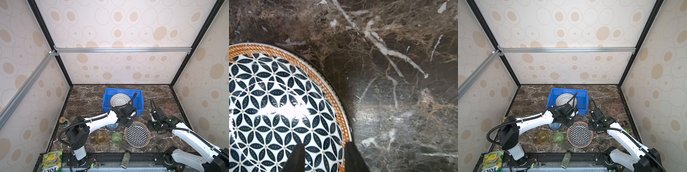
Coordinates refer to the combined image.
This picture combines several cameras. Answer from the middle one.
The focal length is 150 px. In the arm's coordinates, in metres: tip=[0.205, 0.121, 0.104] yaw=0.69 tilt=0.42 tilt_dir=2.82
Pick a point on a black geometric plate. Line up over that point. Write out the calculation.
Black geometric plate: at (263, 117)
Spot straight below the gripper: (336, 113)
Gap right in the image ≈ -0.097 m
Gap up in the image ≈ -0.025 m
Image right, in the arm's axes = (cos(yaw), sin(yaw)) = (cos(0.69), sin(0.69)) = (0.771, 0.637)
Image up, in the arm's axes = (-sin(yaw), cos(yaw)) = (-0.637, 0.771)
Move = gap right * image right + gap up * image up = -0.097 * (0.771, 0.637) + (-0.025) * (-0.637, 0.771) = (-0.059, -0.081) m
New position = tip + move = (0.205, 0.121) + (-0.059, -0.081) = (0.146, 0.040) m
Distance to move = sqrt((-0.059)^2 + (-0.081)^2) = 0.100 m
Already lined up (within 0.02 m)? 0.100 >= 0.02, so no
